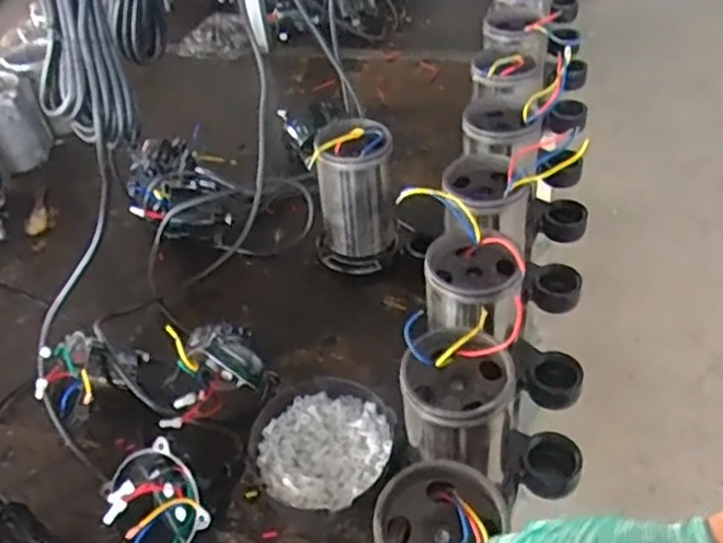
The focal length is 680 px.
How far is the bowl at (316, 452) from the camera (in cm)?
69.2
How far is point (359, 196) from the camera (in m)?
0.81
